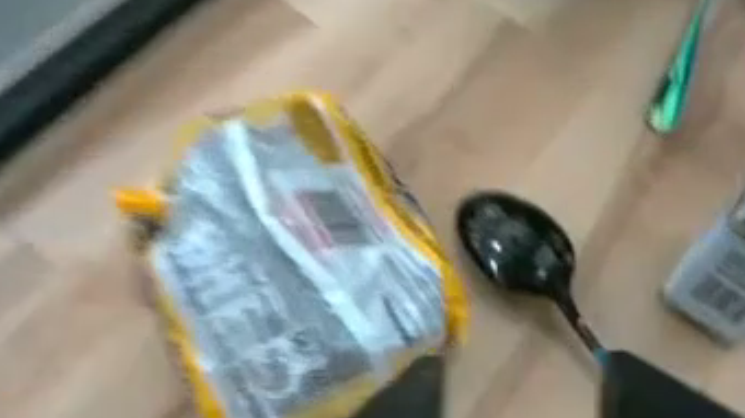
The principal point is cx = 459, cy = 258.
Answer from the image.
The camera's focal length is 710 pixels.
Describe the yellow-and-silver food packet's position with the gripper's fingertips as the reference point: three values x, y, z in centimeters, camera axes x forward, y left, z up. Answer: (15.9, 6.9, 1.7)
